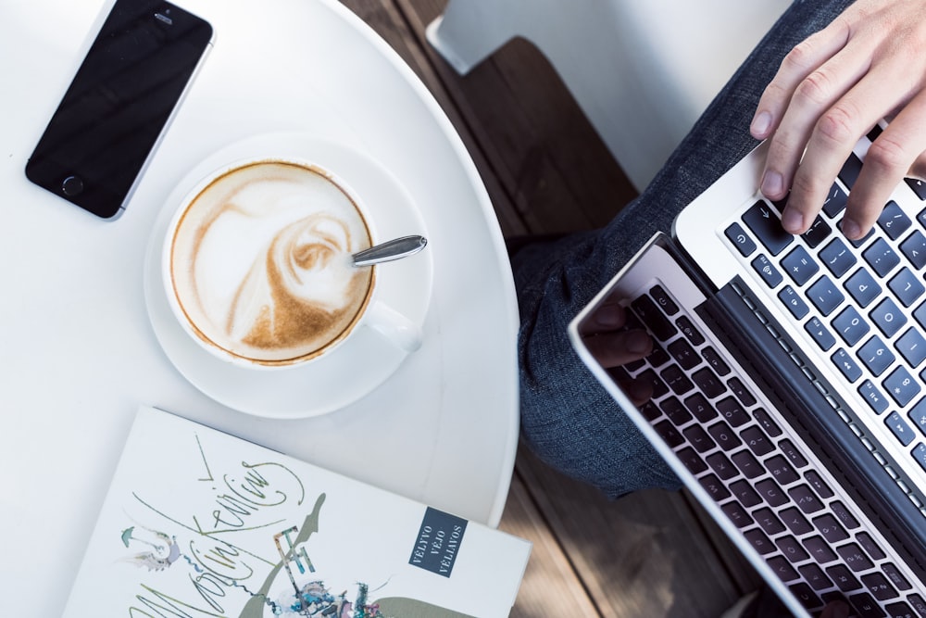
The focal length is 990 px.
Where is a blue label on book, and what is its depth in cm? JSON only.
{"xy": [438, 542], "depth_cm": 54.2}
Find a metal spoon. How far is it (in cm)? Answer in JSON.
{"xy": [389, 250], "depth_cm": 51.4}
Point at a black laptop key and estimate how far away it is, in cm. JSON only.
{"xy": [767, 227], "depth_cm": 49.9}
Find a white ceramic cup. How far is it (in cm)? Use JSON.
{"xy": [274, 265], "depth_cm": 52.2}
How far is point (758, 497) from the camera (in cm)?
55.8
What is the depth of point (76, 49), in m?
0.533
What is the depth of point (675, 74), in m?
0.634
